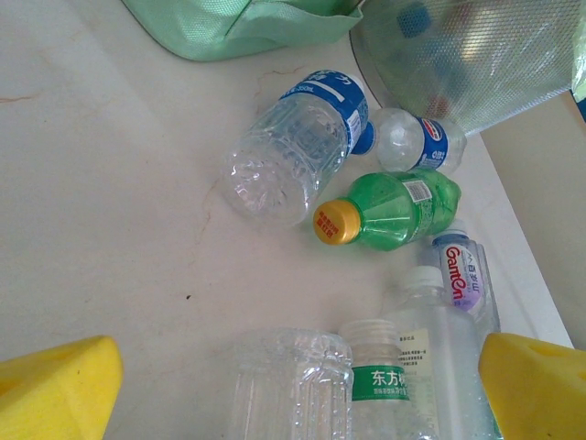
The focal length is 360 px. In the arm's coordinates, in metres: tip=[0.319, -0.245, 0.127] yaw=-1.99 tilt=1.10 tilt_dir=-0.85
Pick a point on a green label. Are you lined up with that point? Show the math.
Green label: at (377, 382)
Going straight down, the gripper lands at: (150, 380)
Offset right in the picture ~ 0.113 m
Offset up in the picture ~ 0.002 m
Picture right, in the arm's axes = (cos(yaw), sin(yaw)) = (cos(-1.99), sin(-1.99)) = (-0.407, -0.913)
Picture up, in the arm's axes = (-sin(yaw), cos(yaw)) = (0.913, -0.407)
Move = offset right * picture right + offset up * picture up = 0.113 * (-0.407, -0.913) + 0.002 * (0.913, -0.407) = (-0.044, -0.104) m
New position = tip + move = (0.319, -0.245) + (-0.044, -0.104) = (0.275, -0.349) m
Distance to move = sqrt((-0.044)**2 + (-0.104)**2) = 0.113 m
Lined up (within 0.02 m)? 0.113 >= 0.02, so no
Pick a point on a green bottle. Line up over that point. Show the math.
Green bottle: at (389, 210)
Going straight down, the gripper lands at: (150, 380)
Offset right in the picture ~ 0.127 m
Offset up in the picture ~ 0.113 m
Picture right, in the arm's axes = (cos(yaw), sin(yaw)) = (cos(-1.99), sin(-1.99)) = (-0.407, -0.913)
Picture up, in the arm's axes = (-sin(yaw), cos(yaw)) = (0.913, -0.407)
Move = offset right * picture right + offset up * picture up = 0.127 * (-0.407, -0.913) + 0.113 * (0.913, -0.407) = (0.051, -0.162) m
New position = tip + move = (0.319, -0.245) + (0.051, -0.162) = (0.370, -0.407) m
Distance to move = sqrt(0.051**2 + (-0.162)**2) = 0.170 m
Lined up before moving (within 0.02 m)? 0.170 >= 0.02, so no
